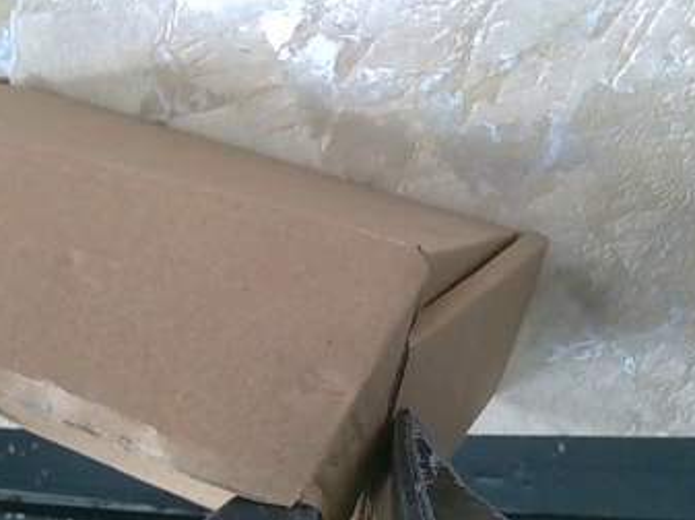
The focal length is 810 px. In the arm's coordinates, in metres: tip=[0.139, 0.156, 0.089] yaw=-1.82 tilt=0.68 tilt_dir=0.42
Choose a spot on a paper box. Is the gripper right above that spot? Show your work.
Paper box: pixel (211, 314)
Going straight down, the gripper lands at: (507, 304)
Offset right in the picture ≈ -0.014 m
Offset up in the picture ≈ 0.027 m
Picture right, in the arm's axes = (cos(yaw), sin(yaw)) = (cos(-1.82), sin(-1.82)) = (-0.247, -0.969)
Picture up, in the arm's axes = (-sin(yaw), cos(yaw)) = (0.969, -0.247)
Move = offset right * picture right + offset up * picture up = -0.014 * (-0.247, -0.969) + 0.027 * (0.969, -0.247) = (0.030, 0.007) m
Target = tip + move = (0.139, 0.156) + (0.030, 0.007) = (0.169, 0.163) m
Distance to move = sqrt(0.030^2 + 0.007^2) = 0.031 m
Lined up (within 0.02 m)? 0.031 >= 0.02, so no
